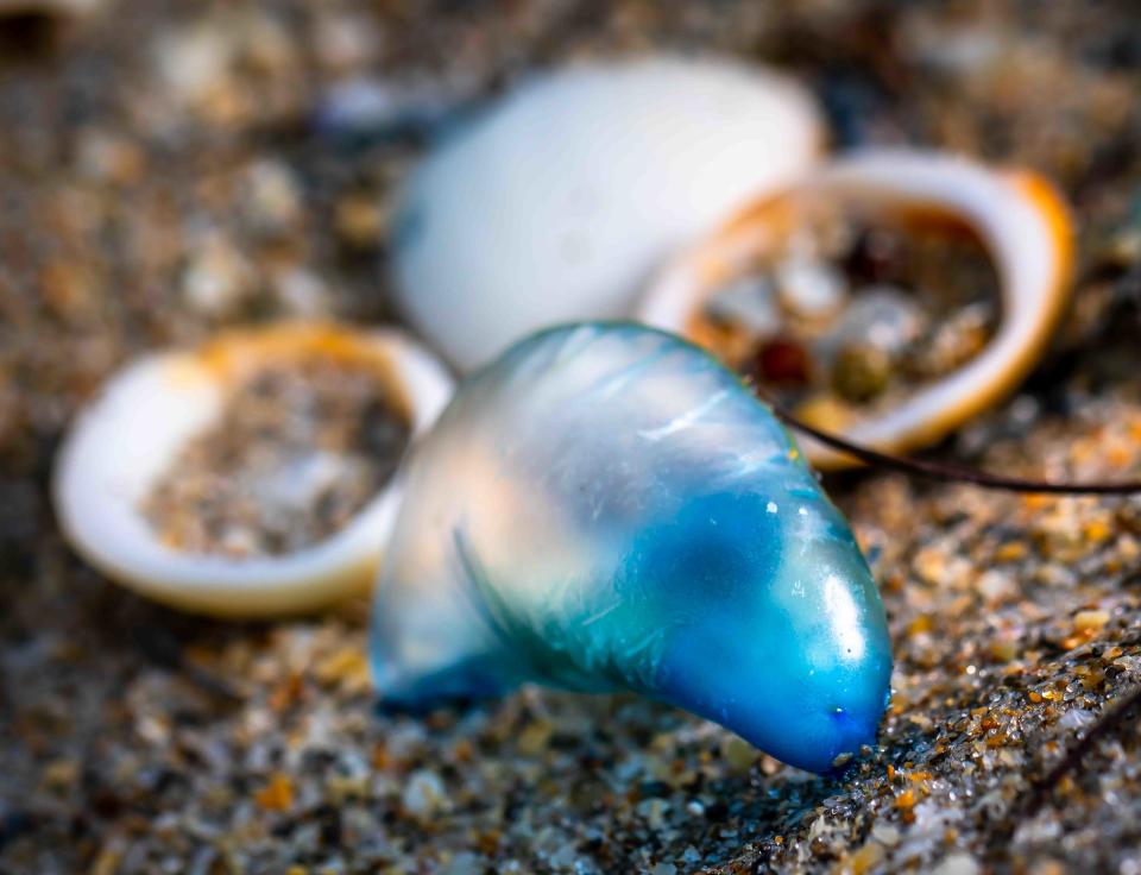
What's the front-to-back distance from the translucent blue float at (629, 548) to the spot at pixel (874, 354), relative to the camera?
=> 3.4 cm
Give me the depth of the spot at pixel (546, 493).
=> 9.6 cm
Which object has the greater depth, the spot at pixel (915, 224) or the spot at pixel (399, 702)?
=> the spot at pixel (915, 224)
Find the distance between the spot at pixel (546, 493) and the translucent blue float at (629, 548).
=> 0.6 cm
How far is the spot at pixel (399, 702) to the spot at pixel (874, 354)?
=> 4.1 cm
